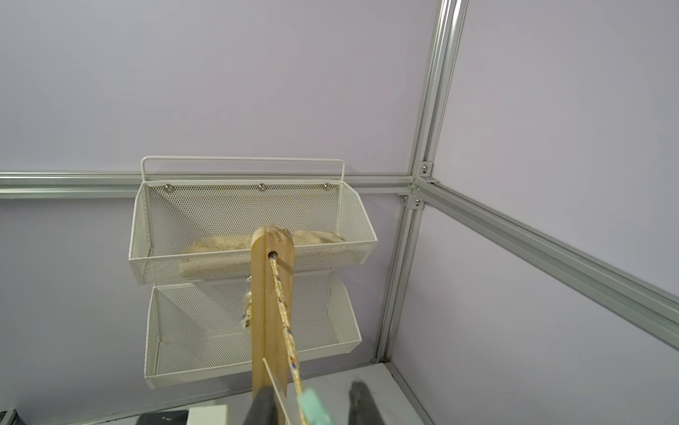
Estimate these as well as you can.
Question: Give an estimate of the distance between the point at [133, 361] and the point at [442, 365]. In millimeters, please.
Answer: Estimated: 574 millimeters.

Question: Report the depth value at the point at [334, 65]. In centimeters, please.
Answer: Looks like 53 centimeters.

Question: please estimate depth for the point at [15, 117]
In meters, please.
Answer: Somewhere near 0.39 meters.

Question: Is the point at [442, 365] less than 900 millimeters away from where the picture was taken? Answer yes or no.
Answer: yes

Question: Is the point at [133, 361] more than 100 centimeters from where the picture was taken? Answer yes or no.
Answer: no

